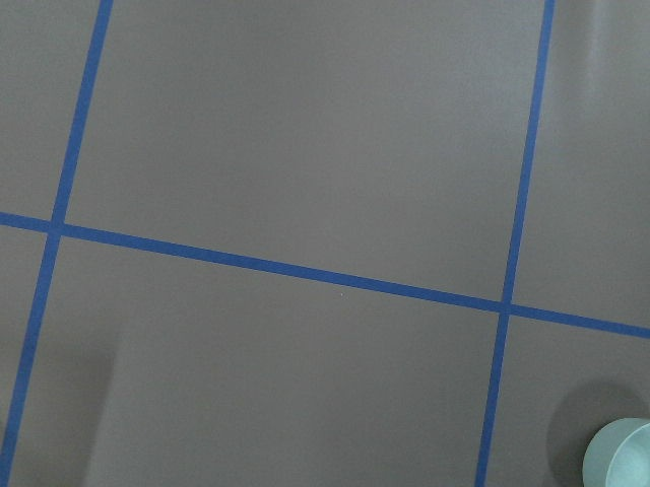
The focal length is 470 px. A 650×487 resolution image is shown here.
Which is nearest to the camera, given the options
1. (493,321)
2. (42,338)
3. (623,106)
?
(42,338)

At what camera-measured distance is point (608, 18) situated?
475 millimetres

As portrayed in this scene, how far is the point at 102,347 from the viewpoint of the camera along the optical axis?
0.385 metres

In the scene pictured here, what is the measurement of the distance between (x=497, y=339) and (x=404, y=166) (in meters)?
0.182

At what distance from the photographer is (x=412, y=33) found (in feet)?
1.442

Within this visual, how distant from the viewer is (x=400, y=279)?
0.428 m

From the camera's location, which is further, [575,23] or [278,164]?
[575,23]

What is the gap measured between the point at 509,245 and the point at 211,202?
0.908ft

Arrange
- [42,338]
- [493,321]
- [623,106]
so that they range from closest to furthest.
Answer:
[42,338], [493,321], [623,106]

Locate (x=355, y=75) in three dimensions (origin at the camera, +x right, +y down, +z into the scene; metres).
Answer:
(0.028, -0.155, 0.429)

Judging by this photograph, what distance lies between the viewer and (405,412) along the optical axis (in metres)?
0.424

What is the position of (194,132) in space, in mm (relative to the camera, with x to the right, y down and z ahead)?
(-112, -97, 404)

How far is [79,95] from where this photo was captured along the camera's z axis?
390mm

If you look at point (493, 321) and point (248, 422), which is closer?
point (248, 422)

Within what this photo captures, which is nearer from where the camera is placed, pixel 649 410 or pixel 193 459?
pixel 193 459

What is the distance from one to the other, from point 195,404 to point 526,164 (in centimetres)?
37.2

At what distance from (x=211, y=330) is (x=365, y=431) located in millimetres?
161

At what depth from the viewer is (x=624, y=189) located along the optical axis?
469 millimetres

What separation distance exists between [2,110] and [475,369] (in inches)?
18.18

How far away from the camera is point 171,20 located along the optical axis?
40.4 cm

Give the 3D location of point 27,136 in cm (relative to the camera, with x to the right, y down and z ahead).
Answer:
(-24.1, -8.9, 38.2)

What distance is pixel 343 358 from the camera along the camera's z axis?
16.39 inches

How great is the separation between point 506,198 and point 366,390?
222 millimetres
